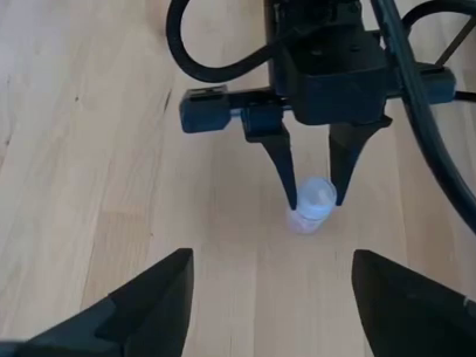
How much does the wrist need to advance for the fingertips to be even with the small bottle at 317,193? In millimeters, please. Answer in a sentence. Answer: Only counting the approach direction, the small bottle at 317,193 is forward of the fingertip plane by 184 mm.
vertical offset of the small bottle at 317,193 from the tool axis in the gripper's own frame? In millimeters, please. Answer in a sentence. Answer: The up/down move of the end effector in its own frame that lines it up with the small bottle at 317,193 is 39 mm down.
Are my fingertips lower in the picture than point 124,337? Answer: No.
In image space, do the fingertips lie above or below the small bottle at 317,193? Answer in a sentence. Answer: The fingertips appear below the small bottle at 317,193 in the image.
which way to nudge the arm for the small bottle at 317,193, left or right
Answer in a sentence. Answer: Horizontally, the small bottle at 317,193 is offset from the gripper to the right.
